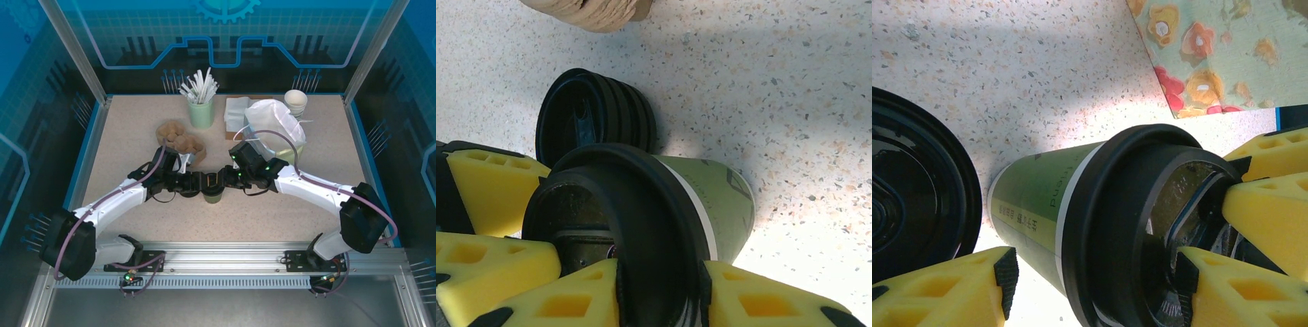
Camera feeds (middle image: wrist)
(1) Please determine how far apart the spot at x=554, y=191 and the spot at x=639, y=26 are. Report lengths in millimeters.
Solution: A string stretched from the spot at x=554, y=191 to the spot at x=639, y=26 would measure 174 mm.
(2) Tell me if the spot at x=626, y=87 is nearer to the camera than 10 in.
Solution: yes
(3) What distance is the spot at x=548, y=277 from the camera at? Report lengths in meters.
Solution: The spot at x=548, y=277 has a depth from the camera of 0.112 m.
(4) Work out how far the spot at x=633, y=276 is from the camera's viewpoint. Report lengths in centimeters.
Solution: From where the picture was taken, the spot at x=633, y=276 is about 8.2 cm away.
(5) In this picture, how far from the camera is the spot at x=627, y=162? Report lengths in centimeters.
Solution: The camera sees the spot at x=627, y=162 at a depth of 10.5 cm.
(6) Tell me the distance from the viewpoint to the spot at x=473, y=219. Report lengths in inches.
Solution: The depth of the spot at x=473, y=219 is 6.5 in.
